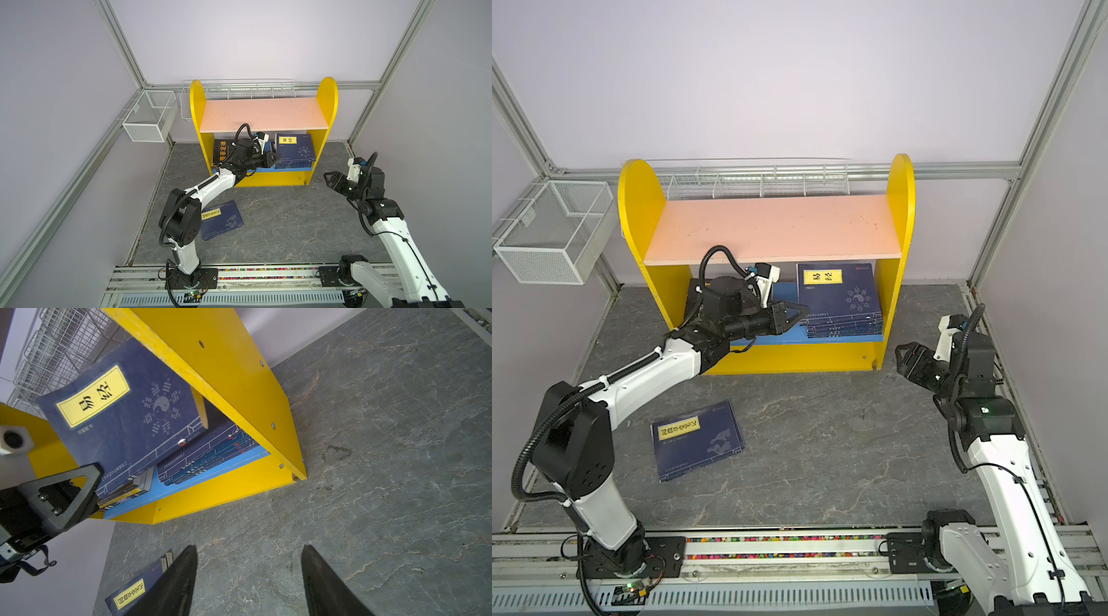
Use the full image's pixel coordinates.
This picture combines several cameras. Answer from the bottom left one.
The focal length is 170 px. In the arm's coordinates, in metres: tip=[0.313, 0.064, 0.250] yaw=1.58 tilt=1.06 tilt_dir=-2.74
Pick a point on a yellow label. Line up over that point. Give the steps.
Yellow label: at (110, 386)
Spot straight below the gripper: (332, 551)
Offset right in the picture ≈ -0.153 m
Offset up in the picture ≈ 0.160 m
Picture right, in the arm's axes = (cos(yaw), sin(yaw)) = (cos(1.58), sin(1.58)) = (-0.009, 1.000)
Picture up, in the arm's axes = (-sin(yaw), cos(yaw)) = (-1.000, -0.009)
Move = offset right × picture right + offset up × picture up = -0.153 × (-0.009, 1.000) + 0.160 × (-1.000, -0.009) = (-0.159, -0.154) m
Target = tip + move = (0.313, 0.064) + (-0.159, -0.154) = (0.154, -0.090) m
Distance to move = √((-0.159)² + (-0.154)²) = 0.221 m
Lined up before the move (within 0.02 m)? 0.221 ≥ 0.02, so no
